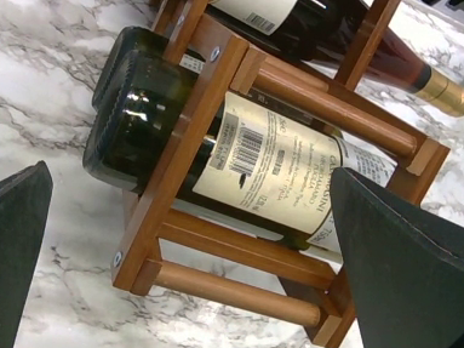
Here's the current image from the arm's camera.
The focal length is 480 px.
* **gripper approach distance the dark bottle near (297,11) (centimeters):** 20
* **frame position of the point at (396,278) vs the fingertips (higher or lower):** lower
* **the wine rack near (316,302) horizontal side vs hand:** right
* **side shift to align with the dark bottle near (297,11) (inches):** 3 to the right
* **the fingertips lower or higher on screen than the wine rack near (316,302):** higher
